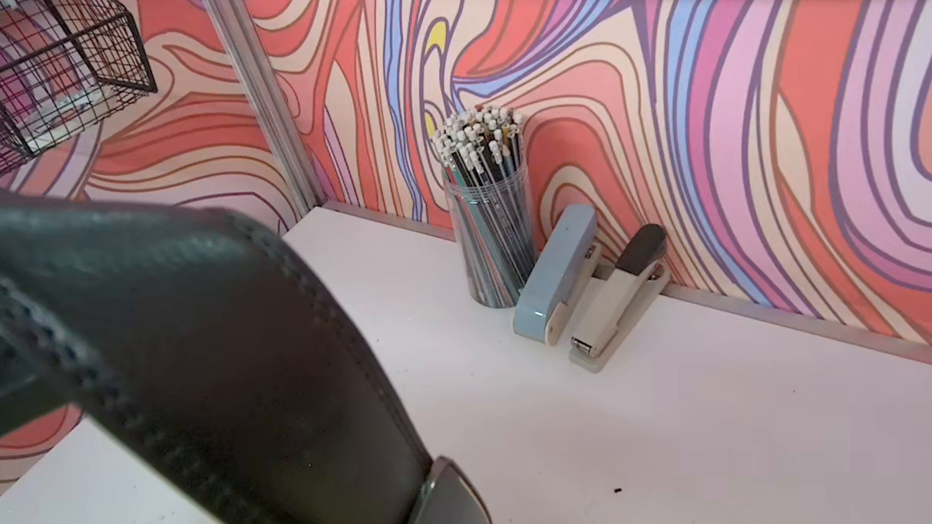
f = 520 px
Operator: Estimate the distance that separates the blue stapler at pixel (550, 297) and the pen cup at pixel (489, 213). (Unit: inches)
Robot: 3.8 inches
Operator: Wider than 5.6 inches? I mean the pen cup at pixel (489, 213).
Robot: No.
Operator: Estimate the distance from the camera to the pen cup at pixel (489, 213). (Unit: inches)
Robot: Maybe 19.6 inches.
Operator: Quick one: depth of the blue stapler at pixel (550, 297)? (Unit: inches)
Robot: Close to 19.9 inches.
